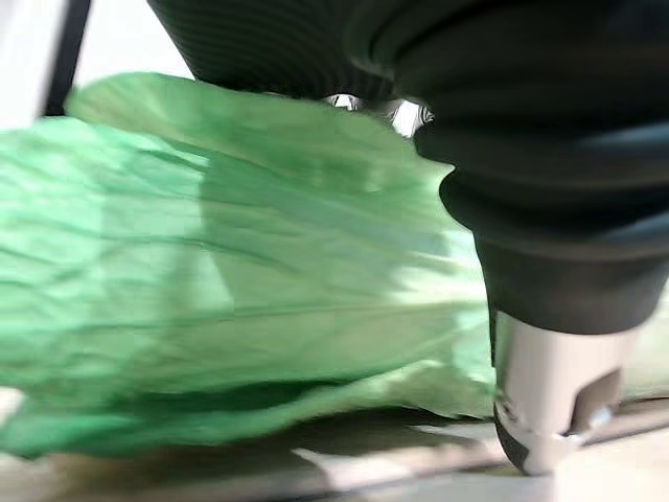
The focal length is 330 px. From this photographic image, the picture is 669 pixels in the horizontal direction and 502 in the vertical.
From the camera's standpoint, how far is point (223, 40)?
0.098 m

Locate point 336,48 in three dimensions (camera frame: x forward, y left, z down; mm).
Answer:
(94, 2, -64)

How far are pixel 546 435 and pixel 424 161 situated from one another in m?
0.079

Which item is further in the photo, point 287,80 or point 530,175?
point 287,80

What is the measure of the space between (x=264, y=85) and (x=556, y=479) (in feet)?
0.504

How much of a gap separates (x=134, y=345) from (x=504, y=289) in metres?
0.086

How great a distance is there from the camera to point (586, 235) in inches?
1.79

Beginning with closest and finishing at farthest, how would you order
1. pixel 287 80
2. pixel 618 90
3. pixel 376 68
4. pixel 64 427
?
pixel 618 90, pixel 376 68, pixel 64 427, pixel 287 80

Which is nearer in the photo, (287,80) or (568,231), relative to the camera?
(568,231)

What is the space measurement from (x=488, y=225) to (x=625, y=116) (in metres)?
0.021

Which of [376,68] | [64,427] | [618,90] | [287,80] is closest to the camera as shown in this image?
[618,90]

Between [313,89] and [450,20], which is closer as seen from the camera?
[450,20]

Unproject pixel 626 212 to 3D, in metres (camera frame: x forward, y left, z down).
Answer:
(0.045, -0.039, -0.008)

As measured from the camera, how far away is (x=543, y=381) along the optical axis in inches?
2.67

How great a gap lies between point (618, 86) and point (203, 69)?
116 mm

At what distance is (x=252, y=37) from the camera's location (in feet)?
0.311

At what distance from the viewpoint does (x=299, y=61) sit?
100 mm

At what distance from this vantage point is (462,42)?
0.137 ft

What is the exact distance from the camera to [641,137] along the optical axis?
39 millimetres

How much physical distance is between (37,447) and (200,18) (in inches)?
4.76

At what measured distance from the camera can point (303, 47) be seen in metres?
0.095

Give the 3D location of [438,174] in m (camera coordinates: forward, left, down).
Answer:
(0.102, -0.030, -0.030)

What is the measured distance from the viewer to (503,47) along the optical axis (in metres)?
0.039
